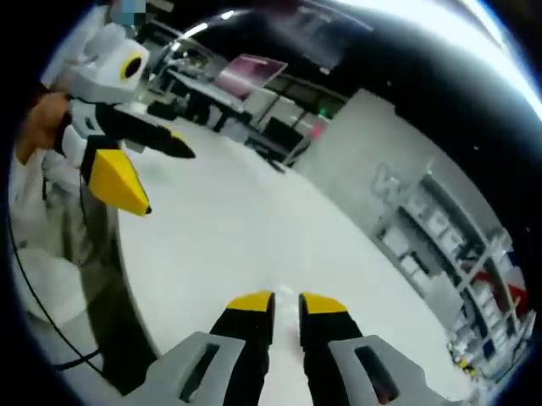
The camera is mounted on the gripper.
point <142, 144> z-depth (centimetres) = 15.5
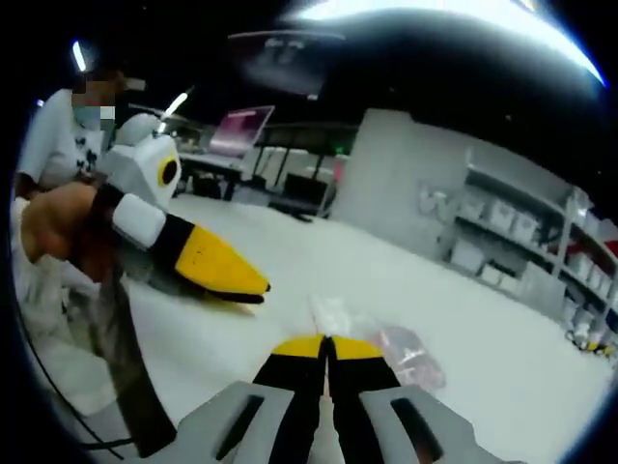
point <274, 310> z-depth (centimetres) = 18.1
